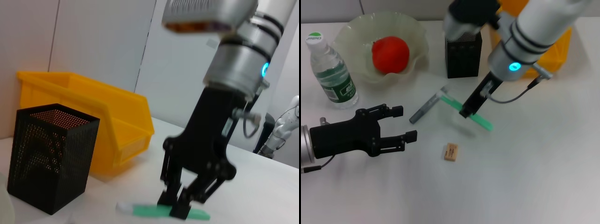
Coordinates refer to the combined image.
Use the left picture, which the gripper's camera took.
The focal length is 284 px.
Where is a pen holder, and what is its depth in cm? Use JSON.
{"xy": [52, 159], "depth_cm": 32.7}
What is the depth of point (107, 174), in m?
0.470
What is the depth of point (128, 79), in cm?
88.2
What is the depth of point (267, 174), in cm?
65.7
